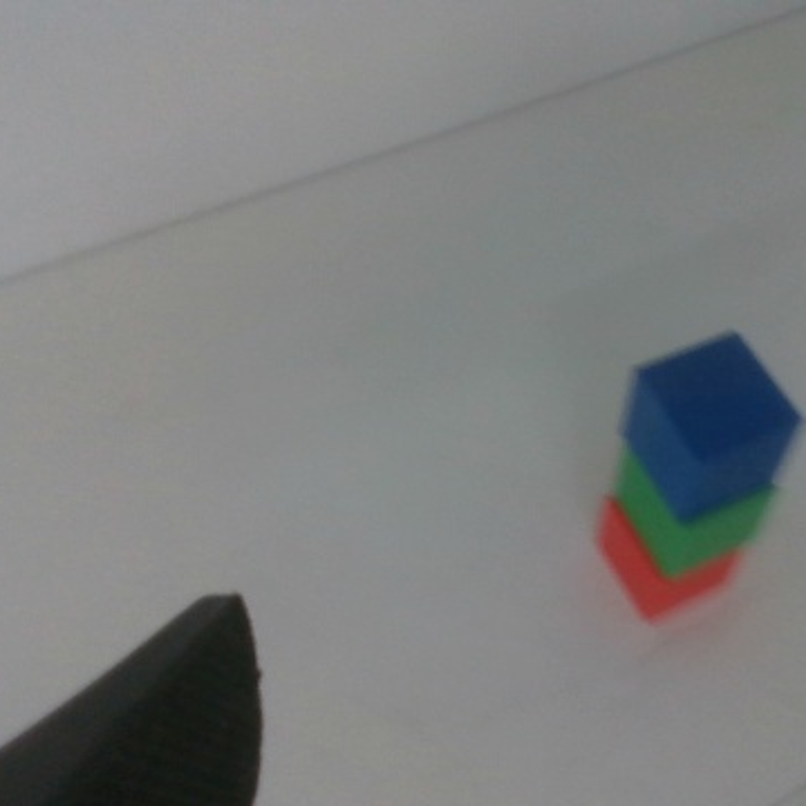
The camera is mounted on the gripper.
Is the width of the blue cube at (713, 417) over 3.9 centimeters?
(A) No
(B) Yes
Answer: B
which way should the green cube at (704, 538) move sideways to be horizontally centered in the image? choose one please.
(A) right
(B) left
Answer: B
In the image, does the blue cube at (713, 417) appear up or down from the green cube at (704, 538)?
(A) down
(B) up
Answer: B
